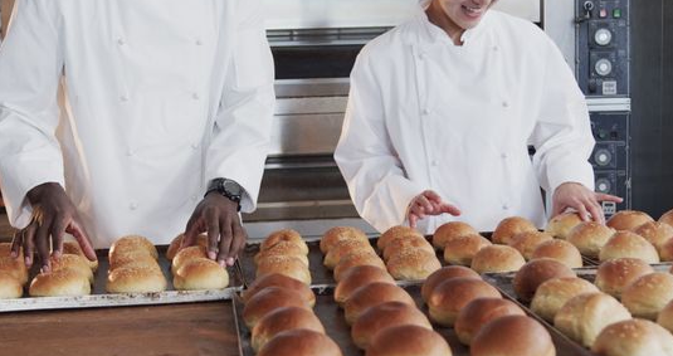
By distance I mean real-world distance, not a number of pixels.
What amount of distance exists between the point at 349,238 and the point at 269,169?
1666 millimetres

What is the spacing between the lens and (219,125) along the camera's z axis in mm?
2688

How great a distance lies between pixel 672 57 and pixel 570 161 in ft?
7.17

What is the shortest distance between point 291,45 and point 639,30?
1.93 metres

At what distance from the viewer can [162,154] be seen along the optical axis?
2628mm

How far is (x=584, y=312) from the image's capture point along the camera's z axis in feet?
5.21

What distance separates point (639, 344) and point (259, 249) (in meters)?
1.13

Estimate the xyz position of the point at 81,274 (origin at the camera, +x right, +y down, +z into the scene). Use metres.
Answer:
(-0.54, 0.20, 1.99)

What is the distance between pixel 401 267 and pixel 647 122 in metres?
3.11

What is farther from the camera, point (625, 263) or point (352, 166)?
point (352, 166)

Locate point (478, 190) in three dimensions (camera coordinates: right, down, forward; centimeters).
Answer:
(43, 4, 288)

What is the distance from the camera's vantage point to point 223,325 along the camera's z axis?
1.78 meters

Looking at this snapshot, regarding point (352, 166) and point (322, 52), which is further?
point (322, 52)

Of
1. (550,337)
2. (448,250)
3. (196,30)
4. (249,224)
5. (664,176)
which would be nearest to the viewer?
(550,337)

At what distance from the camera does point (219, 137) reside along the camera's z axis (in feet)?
8.52

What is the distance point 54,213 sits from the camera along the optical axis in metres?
2.15

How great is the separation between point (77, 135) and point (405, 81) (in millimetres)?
1002

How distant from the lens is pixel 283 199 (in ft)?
12.4

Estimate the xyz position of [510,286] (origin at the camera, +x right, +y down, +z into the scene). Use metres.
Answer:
(0.36, 0.22, 1.95)

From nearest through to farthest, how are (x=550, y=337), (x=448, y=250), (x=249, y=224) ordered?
1. (x=550, y=337)
2. (x=448, y=250)
3. (x=249, y=224)

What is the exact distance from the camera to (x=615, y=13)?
12.8 feet

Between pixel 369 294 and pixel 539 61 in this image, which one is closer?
pixel 369 294

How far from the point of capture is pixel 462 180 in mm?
2888
